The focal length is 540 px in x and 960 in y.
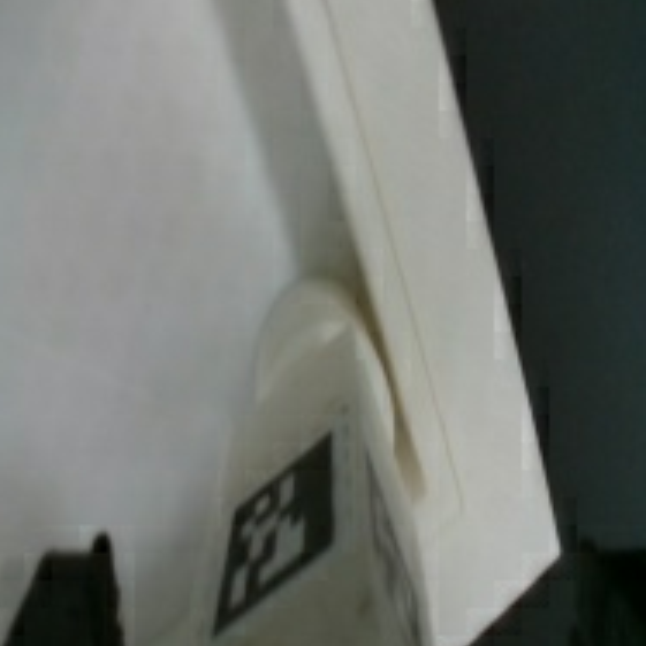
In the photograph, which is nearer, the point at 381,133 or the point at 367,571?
the point at 367,571

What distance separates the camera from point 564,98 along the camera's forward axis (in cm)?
15.5

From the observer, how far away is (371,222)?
12.5cm

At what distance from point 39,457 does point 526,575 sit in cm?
13.2

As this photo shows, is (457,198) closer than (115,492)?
Yes

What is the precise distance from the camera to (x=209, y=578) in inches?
3.59

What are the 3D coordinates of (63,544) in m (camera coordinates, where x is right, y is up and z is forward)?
(-0.074, -0.035, 0.155)

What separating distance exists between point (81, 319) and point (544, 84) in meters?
0.132

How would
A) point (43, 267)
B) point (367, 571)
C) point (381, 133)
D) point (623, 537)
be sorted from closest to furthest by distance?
1. point (367, 571)
2. point (381, 133)
3. point (43, 267)
4. point (623, 537)

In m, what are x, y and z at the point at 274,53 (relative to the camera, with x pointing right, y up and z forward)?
(-0.013, 0.040, 0.142)

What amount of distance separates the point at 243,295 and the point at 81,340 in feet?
0.145

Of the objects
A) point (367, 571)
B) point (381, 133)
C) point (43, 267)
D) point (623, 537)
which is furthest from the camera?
point (623, 537)

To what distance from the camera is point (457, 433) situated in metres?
0.135

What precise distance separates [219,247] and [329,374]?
0.167ft

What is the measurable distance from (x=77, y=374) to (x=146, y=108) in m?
0.045

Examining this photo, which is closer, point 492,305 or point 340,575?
point 340,575

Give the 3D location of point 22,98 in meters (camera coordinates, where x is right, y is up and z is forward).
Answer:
(-0.076, 0.032, 0.135)

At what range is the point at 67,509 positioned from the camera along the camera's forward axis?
15.3 centimetres

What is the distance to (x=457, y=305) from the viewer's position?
130mm

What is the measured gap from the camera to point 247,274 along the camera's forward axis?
149mm

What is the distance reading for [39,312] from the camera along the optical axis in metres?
0.144

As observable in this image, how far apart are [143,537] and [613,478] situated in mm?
144

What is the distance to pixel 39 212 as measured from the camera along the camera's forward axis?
0.140 metres
